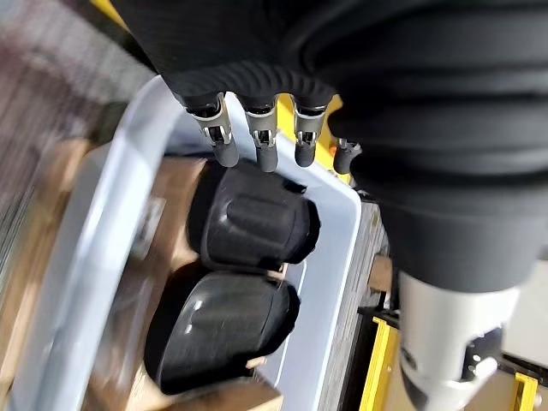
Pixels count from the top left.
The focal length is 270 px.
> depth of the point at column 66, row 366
Roughly 17.4cm
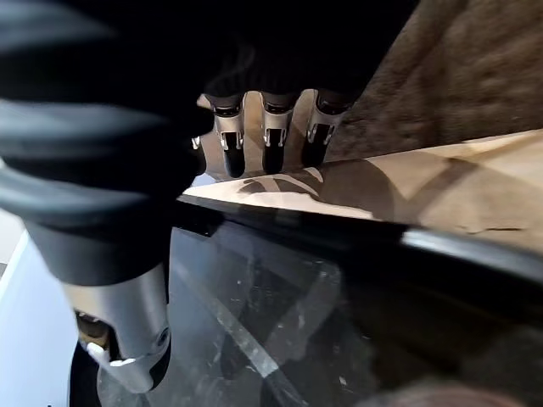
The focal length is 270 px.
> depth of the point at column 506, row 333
Roughly 7.7cm
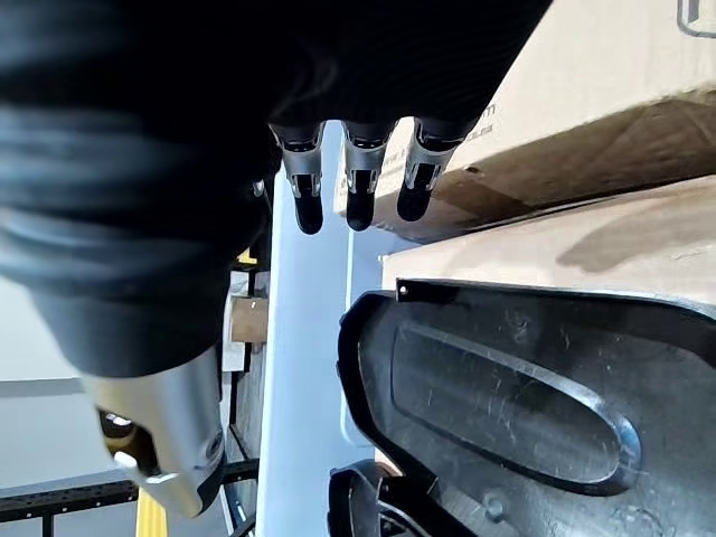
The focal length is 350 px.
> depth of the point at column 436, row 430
Roughly 26.4cm
